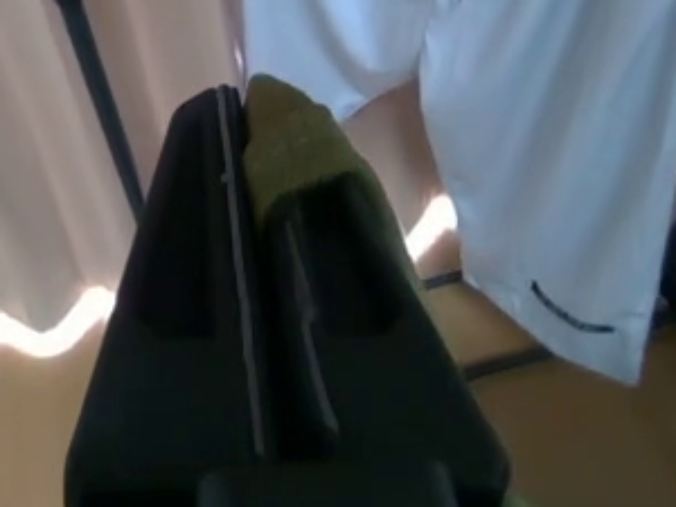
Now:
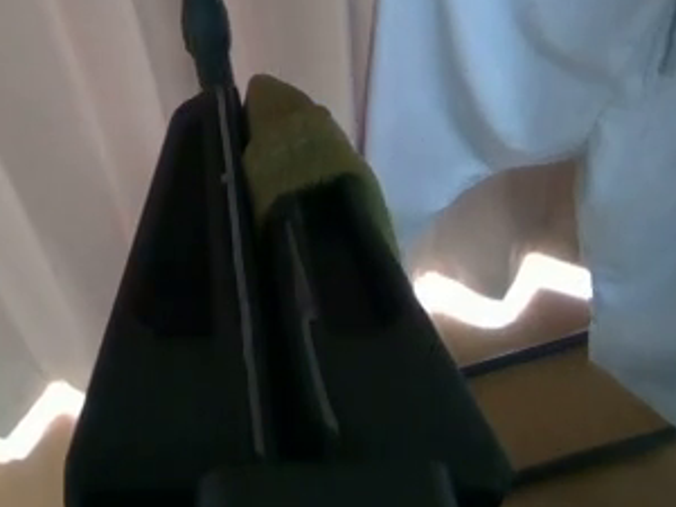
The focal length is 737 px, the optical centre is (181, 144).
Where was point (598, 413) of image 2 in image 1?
[481, 329]
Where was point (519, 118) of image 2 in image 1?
[369, 38]
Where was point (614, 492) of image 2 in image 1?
[489, 396]
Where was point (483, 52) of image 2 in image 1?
out of view
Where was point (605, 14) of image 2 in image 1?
out of view
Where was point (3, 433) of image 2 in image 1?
out of view
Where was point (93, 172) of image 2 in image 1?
out of view
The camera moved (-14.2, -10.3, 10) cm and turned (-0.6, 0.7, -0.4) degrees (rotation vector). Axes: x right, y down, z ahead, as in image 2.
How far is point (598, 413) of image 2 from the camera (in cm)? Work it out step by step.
Same point in image 1: (481, 329)
Lens distortion: too large to triangulate
Depth by eye ≈ 100.4 cm
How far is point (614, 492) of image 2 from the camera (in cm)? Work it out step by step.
Same point in image 1: (489, 396)
Lens distortion: too large to triangulate
Depth by eye ≈ 93.9 cm
